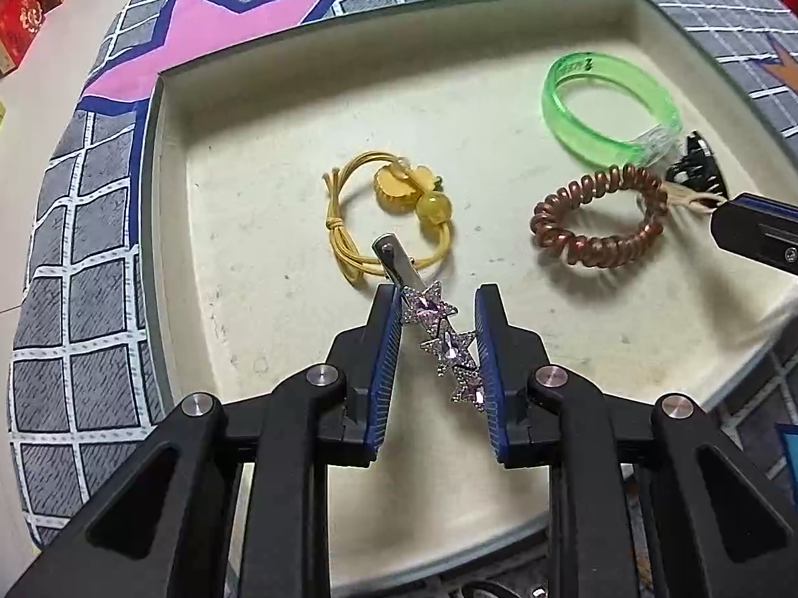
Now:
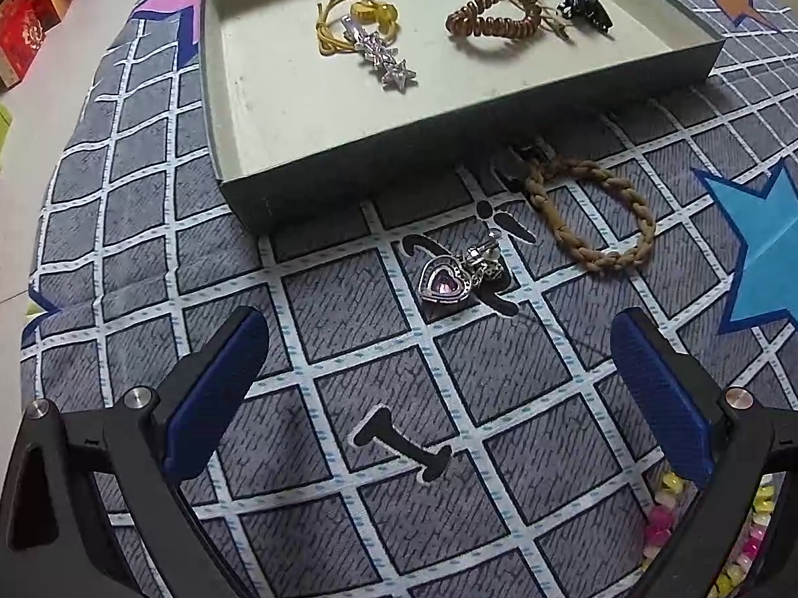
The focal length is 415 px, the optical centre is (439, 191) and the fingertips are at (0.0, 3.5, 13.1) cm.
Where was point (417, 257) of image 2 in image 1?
out of view
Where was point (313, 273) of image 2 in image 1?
out of view
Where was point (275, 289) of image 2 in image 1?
out of view
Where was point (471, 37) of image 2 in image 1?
[568, 264]
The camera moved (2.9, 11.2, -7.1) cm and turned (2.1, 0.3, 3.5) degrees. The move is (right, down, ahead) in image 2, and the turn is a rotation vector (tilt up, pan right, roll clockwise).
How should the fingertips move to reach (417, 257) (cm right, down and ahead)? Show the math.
Same point in image 1: out of view, so can't triangulate
Depth by eye ≈ 15.0 cm
Right of the camera = (x - centre x) × depth / focal length = (417 - 439) × 15.0 / 415 = -0.8 cm
Down from the camera = (y - centre y) × depth / focal length = (257 - 191) × 15.0 / 415 = 2.4 cm
Offset = (right, down, depth) - fingertips = (-0.8, 2.4, 15.0) - (0.0, 3.5, 13.1) = (-0.8, -1.1, 1.9) cm
Between the fingers? no
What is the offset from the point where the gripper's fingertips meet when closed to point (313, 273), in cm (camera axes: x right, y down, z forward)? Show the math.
Same point in image 1: out of view, so can't triangulate
Depth by eye ≈ 14.4 cm
Right of the camera ≈ -4.6 cm
Down from the camera ≈ 3.0 cm
Offset = (right, down, depth) - fingertips = (-4.6, 3.0, 14.4) - (0.0, 3.5, 13.1) = (-4.6, -0.5, 1.3) cm
Between the fingers? maybe
